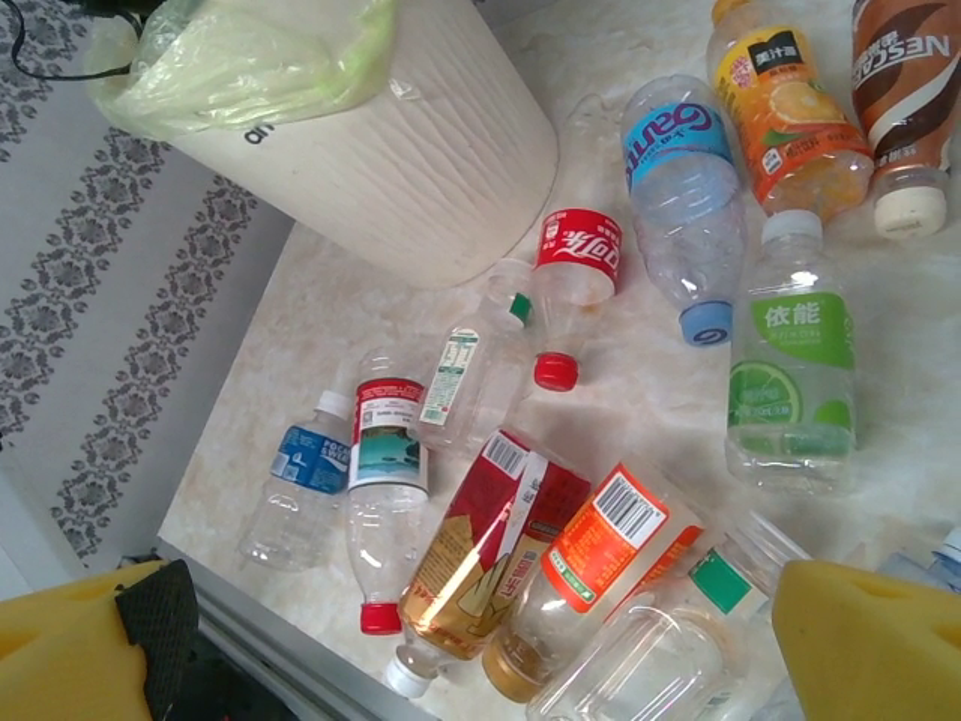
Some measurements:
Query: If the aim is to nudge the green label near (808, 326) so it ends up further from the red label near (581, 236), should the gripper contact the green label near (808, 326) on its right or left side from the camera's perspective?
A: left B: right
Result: A
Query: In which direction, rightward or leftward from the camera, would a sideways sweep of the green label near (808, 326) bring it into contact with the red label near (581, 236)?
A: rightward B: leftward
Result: B
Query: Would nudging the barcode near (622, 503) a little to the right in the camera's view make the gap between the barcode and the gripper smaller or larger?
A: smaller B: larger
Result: B
